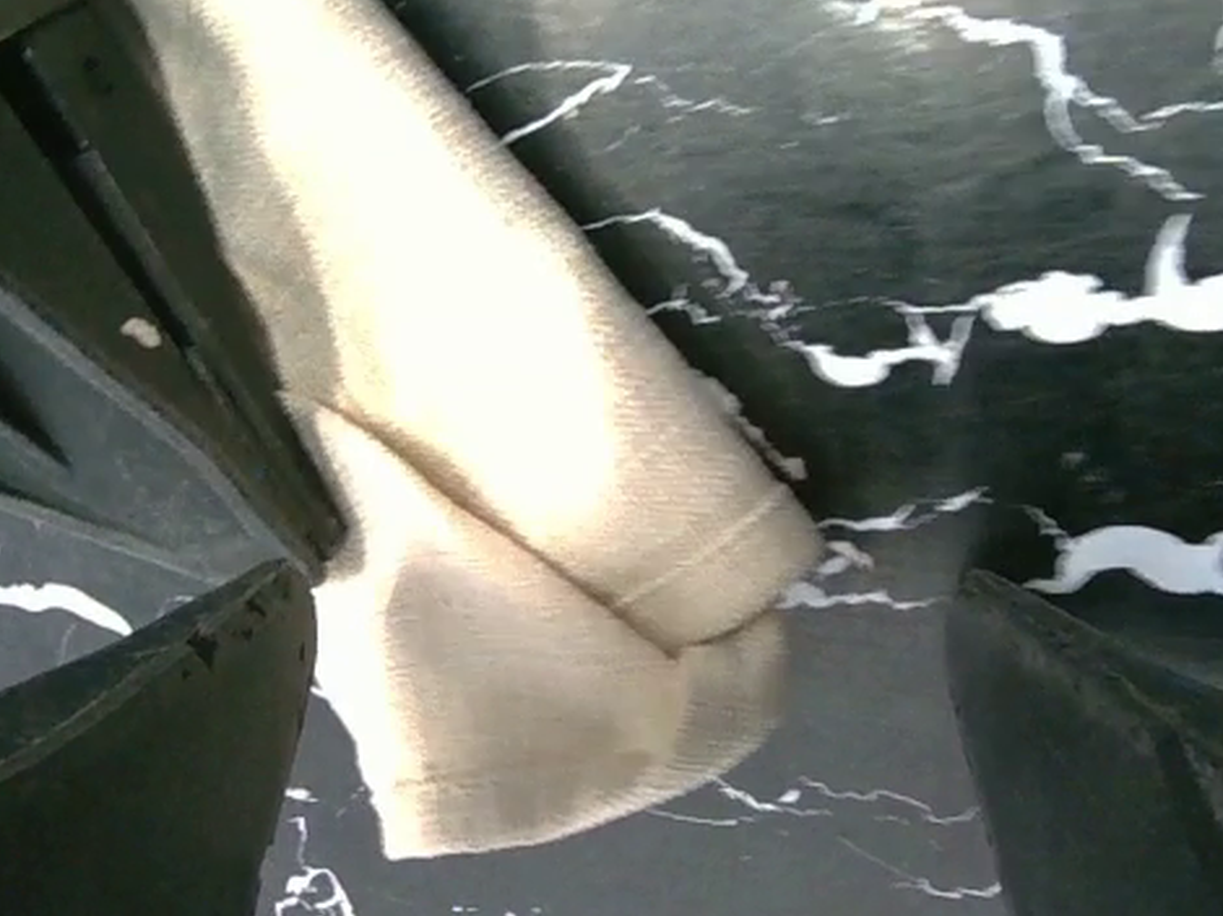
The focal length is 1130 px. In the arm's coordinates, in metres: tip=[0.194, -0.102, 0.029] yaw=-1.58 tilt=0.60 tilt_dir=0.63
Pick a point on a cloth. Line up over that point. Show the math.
Cloth: at (555, 657)
Spot straight below the gripper: (630, 583)
Offset right in the picture ≈ -0.009 m
Offset up in the picture ≈ -0.009 m
Picture right, in the arm's axes = (cos(yaw), sin(yaw)) = (cos(-1.58), sin(-1.58)) = (-0.009, -1.000)
Picture up, in the arm's axes = (-sin(yaw), cos(yaw)) = (1.000, -0.009)
Move = offset right × picture right + offset up × picture up = -0.009 × (-0.009, -1.000) + (-0.009) × (1.000, -0.009) = (-0.009, 0.009) m
Target = tip + move = (0.194, -0.102) + (-0.009, 0.009) = (0.185, -0.093) m
Distance to move = √((-0.009)² + 0.009²) = 0.013 m
Lined up to begin with (within 0.02 m)? 0.013 < 0.02, so yes
